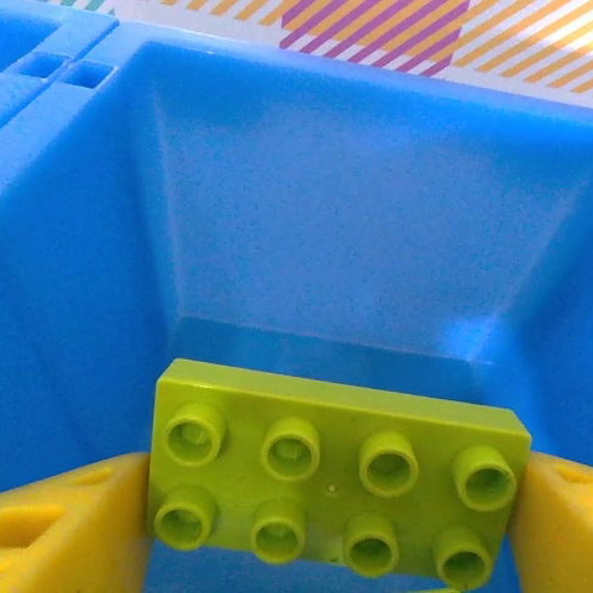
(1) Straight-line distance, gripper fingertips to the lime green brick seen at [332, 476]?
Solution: ~11 mm
